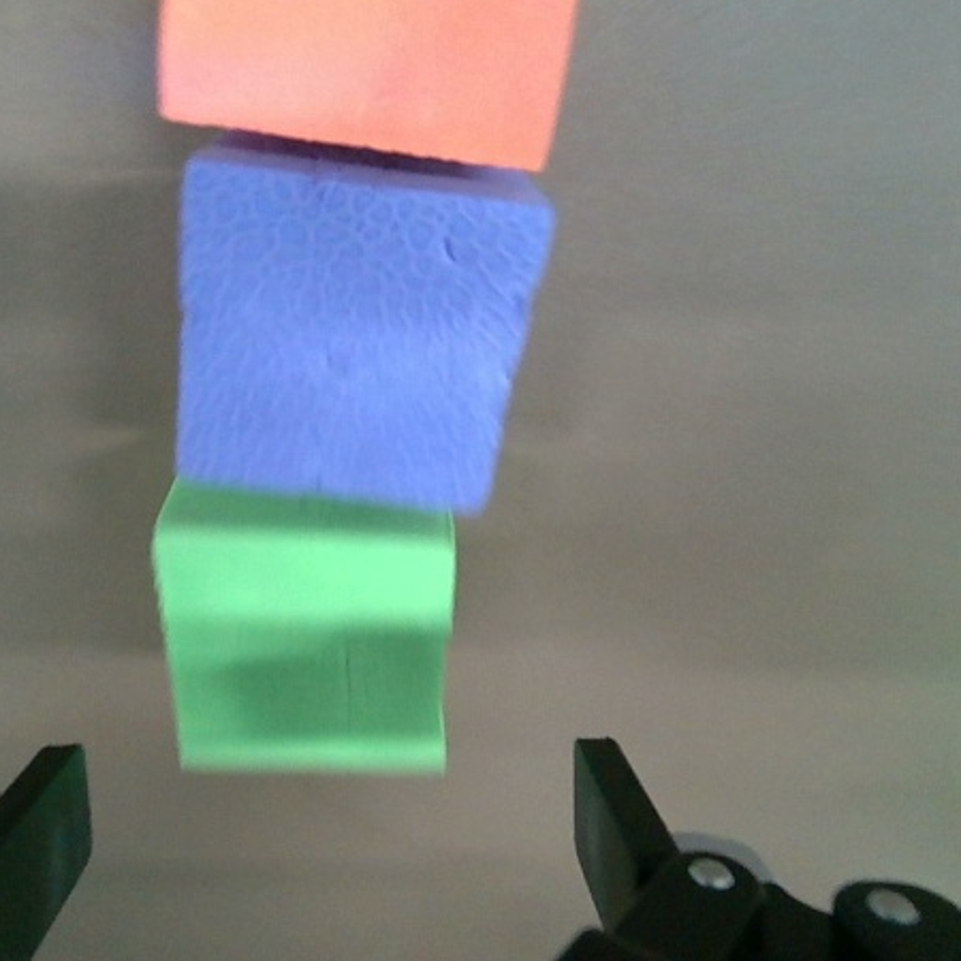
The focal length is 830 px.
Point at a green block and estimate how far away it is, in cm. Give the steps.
Location: (306, 607)
Opposite edges: (162, 623), (448, 632)
Span in the image = √((448 − 162)² + (632 − 623)²) = 286 px
True span ≈ 5.4 cm
Distance from the camera = focal length × true span / span in the image = 830 × 5.4 / 286 = 15.7 cm
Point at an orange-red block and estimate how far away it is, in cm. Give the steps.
Location: (400, 43)
Opposite edges: (159, 53), (569, 53)
Span in the image = 569 − 159 = 410 px
True span ≈ 5.8 cm
Distance from the camera = focal length × true span / span in the image = 830 × 5.8 / 410 = 11.7 cm
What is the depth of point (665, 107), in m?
0.178
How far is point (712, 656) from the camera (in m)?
0.248
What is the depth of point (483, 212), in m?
0.127
